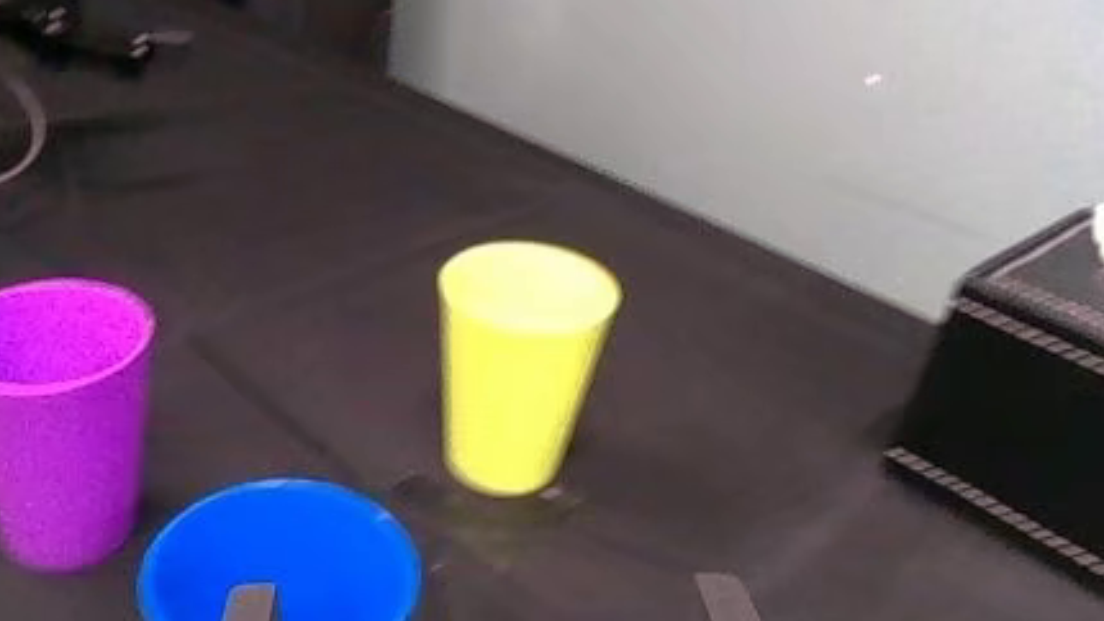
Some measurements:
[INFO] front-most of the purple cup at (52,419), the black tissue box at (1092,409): the purple cup
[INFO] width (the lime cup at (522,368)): 56 mm
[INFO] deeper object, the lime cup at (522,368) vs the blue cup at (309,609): the lime cup
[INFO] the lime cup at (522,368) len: 97 mm
